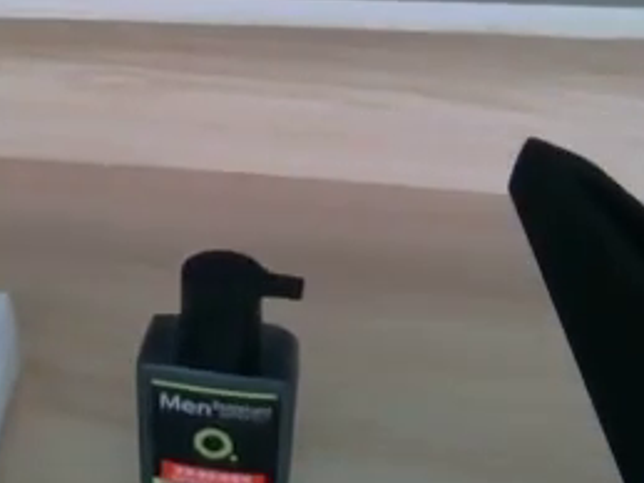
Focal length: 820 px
Q: Could you estimate how far the surface at column 200, row 232 is from the camera?
A: 536 millimetres
Q: Depth reading at the surface at column 200, row 337?
A: 288 millimetres
Q: What distance separates the surface at column 150, row 11 from the camera?
A: 434 millimetres
Q: What's the z-distance of the surface at column 237, row 75 from the camera?
A: 569 millimetres
